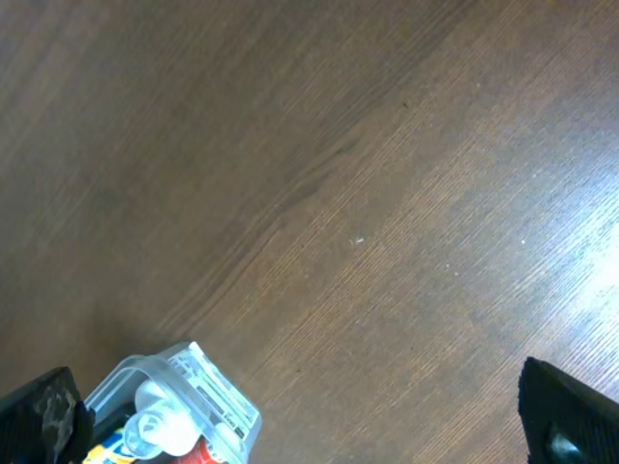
The forward distance from the fingertips along the gripper's axis to the white bottle is 17 cm.
To aim the arm at the white bottle, jog it 10 cm left and 21 cm down.
